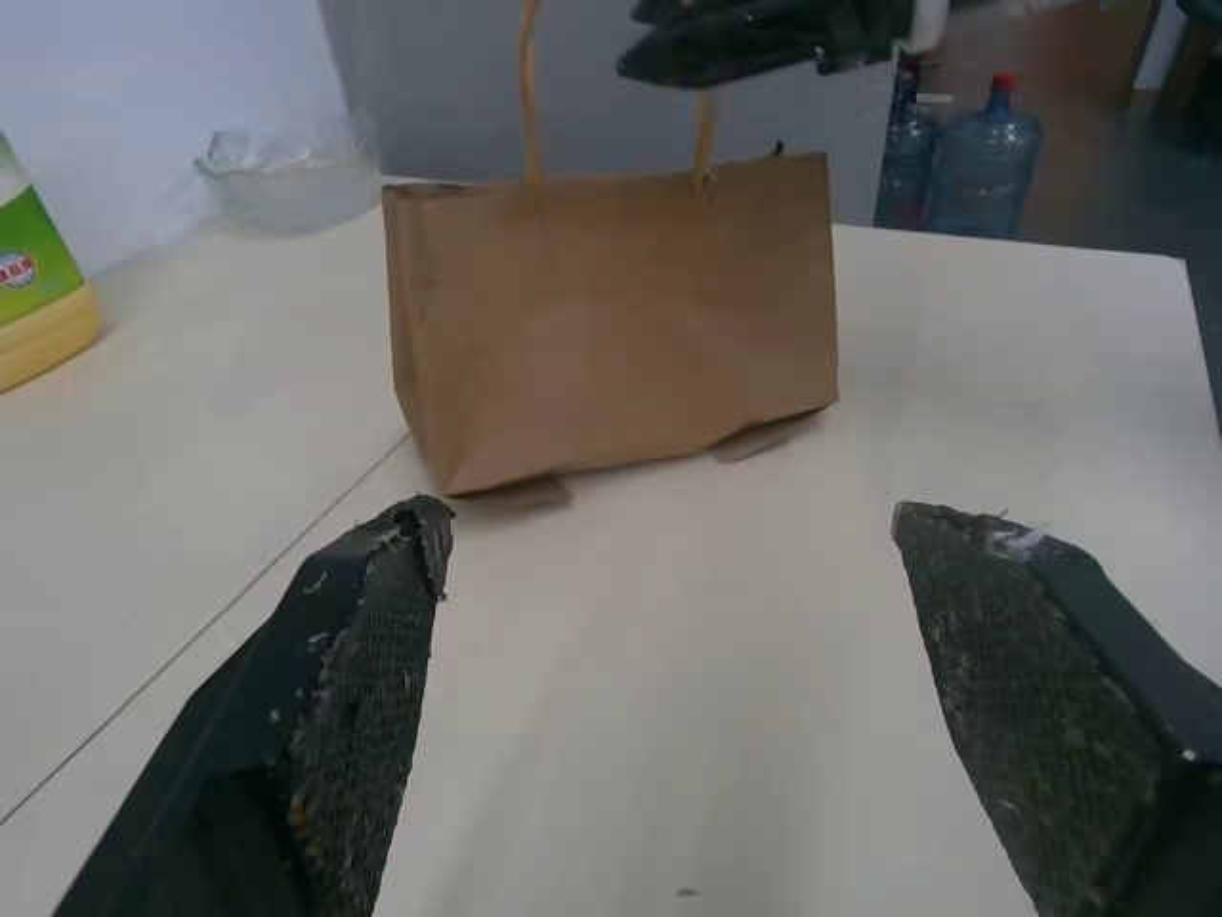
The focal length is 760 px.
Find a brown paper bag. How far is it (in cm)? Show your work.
Position in the image: (587, 323)
Opposite edges: (392, 342), (833, 310)
Span in the image = √((833 - 392)² + (342 - 310)²) = 442 px
True span ≈ 20.2 cm
Depth = focal length × true span / span in the image = 760 × 20.2 / 442 = 34.7 cm
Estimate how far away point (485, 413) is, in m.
0.330
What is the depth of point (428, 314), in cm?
31.5
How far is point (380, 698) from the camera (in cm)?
7.5
